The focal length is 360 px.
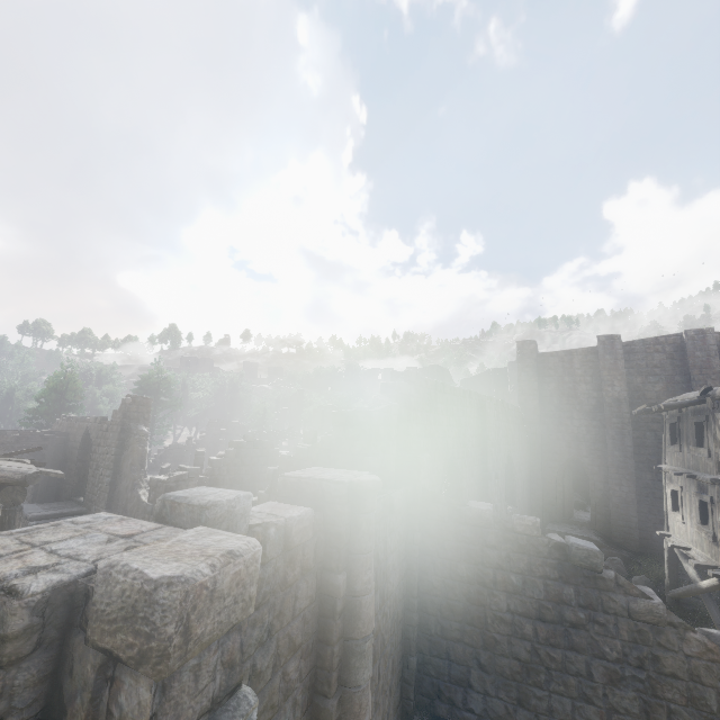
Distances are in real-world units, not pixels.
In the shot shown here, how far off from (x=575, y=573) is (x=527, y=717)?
11.4 ft

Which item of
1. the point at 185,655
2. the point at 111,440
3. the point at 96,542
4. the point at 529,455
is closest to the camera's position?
the point at 185,655

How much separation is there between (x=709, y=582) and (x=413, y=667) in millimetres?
10766

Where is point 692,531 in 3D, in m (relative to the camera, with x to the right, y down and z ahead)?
(12.42, 6.41, 13.45)

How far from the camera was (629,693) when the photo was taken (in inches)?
309

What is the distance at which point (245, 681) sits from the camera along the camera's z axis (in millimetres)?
4012

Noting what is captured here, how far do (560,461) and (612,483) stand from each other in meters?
2.94

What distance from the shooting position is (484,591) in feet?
30.4

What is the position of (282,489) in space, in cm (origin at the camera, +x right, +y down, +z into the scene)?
(-134, 225, 625)

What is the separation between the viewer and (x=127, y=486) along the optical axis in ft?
55.5

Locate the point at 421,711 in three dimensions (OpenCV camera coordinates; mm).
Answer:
(1538, 8820, 9031)

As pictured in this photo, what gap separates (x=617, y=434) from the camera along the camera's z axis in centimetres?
2206

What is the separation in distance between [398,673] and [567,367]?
854 inches

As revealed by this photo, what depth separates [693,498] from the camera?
13469mm

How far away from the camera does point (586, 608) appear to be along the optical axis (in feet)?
27.6

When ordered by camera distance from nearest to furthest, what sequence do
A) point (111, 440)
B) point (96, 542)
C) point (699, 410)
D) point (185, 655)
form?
point (185, 655)
point (96, 542)
point (699, 410)
point (111, 440)

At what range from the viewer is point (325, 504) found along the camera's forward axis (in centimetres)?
591

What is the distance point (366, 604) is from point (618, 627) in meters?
6.53

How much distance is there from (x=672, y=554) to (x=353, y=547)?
672 inches

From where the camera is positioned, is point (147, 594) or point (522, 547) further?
point (522, 547)

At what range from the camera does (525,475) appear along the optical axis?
23.1 metres

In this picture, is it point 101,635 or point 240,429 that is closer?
point 101,635

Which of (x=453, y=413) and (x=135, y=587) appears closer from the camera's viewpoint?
(x=135, y=587)
